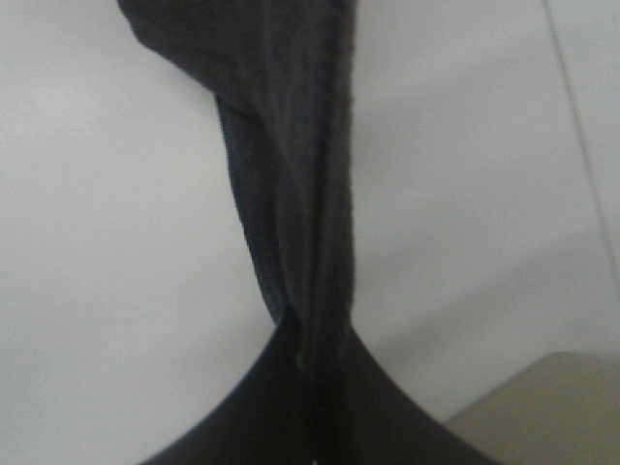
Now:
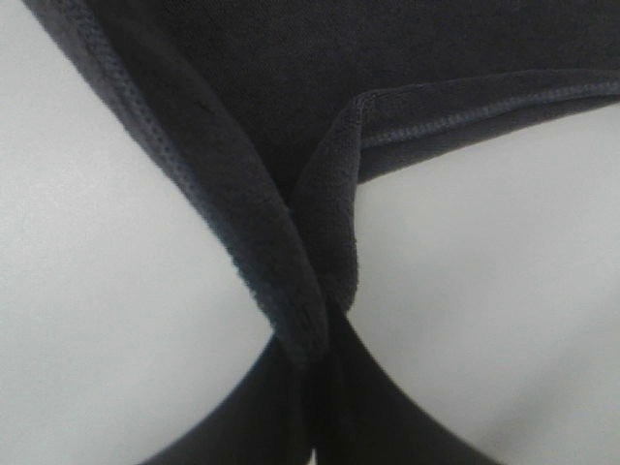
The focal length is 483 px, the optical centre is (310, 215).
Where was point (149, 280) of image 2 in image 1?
[46, 306]
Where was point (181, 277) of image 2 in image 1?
[66, 308]
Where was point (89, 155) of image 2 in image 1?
[24, 226]
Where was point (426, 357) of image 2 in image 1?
[213, 382]
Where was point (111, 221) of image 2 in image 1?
[29, 268]
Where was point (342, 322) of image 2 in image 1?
on the gripper
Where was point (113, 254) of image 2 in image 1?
[27, 287]
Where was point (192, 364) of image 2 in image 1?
[62, 360]
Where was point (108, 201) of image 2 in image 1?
[30, 255]
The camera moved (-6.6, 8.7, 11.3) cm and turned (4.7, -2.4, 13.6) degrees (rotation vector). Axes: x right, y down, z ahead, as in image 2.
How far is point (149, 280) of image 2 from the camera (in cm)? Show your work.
In image 1: (46, 306)
Lens distortion: small
With the camera's turn undone = (46, 306) rotated by (-4.7, 2.4, -13.6) degrees = (99, 403)
Parallax in y = 403 - 280 = 123 px
Pixels from centre = 403 - 215 = 188 px
Depth = (focal length * move down - pixels from centre * move ahead) / parallax = (483 * 8.7 - 188 * 11.3) / 123 = (4202.1 - 2124.4) / 123 = 2077.7 / 123 = 16.9 cm
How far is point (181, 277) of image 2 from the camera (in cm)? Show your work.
In image 1: (66, 308)
Lens distortion: small
With the camera's turn undone = (66, 308) rotated by (-4.7, 2.4, -13.6) degrees = (119, 400)
Parallax in y = 400 - 277 = 123 px
Pixels from centre = 400 - 215 = 185 px
Depth = (focal length * move down - pixels from centre * move ahead) / parallax = (483 * 8.7 - 185 * 11.3) / 123 = (4202.1 - 2090.5) / 123 = 2111.6 / 123 = 17.2 cm
